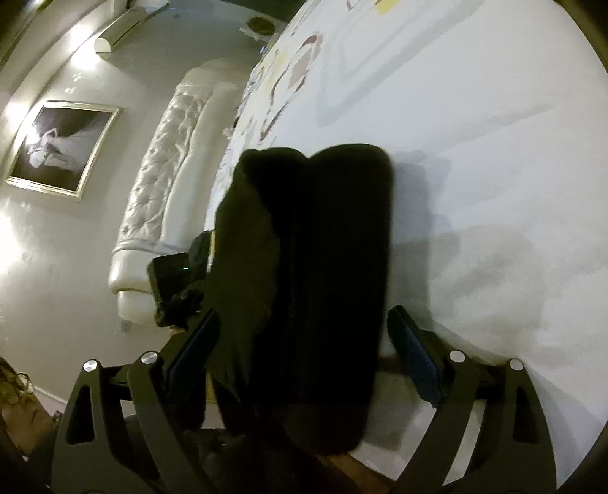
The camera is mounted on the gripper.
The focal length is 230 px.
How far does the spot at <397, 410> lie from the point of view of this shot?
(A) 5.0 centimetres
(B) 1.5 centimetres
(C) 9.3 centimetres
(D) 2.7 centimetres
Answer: C
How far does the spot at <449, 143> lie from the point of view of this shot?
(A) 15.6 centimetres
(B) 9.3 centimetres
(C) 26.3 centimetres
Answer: B
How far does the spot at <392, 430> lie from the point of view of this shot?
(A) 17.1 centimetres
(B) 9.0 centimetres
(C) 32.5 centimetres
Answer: B
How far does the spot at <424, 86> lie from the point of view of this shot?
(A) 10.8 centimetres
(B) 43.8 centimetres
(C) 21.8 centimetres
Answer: A
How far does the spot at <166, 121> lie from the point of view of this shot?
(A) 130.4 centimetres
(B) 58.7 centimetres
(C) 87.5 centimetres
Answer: A
